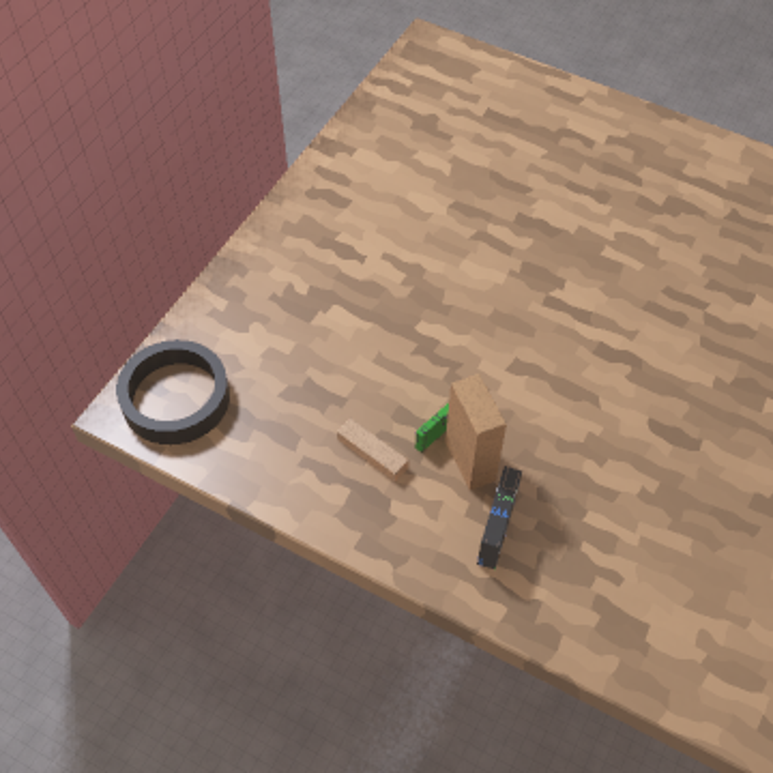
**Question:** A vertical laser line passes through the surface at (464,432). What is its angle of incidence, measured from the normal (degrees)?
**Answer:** 89 degrees

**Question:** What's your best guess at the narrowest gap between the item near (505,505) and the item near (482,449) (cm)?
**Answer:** 0.9 centimeters

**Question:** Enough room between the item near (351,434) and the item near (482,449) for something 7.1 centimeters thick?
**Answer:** No

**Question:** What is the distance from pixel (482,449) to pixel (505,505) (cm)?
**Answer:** 4.9 centimeters

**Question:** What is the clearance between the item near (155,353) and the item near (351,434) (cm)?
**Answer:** 10.4 centimeters

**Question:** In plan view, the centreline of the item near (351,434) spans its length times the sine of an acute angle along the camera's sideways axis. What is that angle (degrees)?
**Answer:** 50 degrees

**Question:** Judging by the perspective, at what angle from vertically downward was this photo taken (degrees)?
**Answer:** 33 degrees

